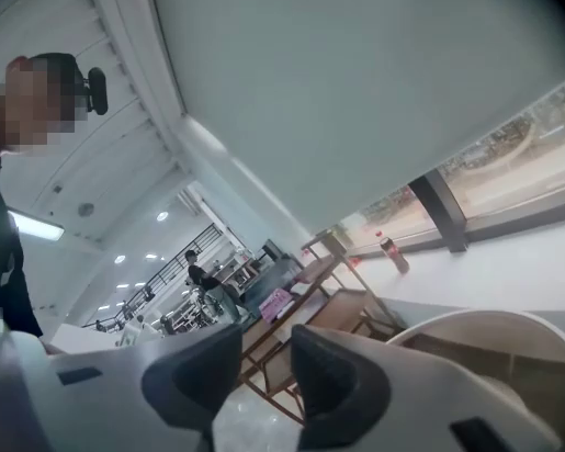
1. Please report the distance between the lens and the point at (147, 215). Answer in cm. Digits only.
205.3
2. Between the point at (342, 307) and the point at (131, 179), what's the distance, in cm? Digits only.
270.6
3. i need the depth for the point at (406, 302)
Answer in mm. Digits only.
543
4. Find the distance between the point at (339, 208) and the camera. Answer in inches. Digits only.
33.6
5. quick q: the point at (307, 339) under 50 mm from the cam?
no
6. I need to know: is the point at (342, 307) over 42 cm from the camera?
yes
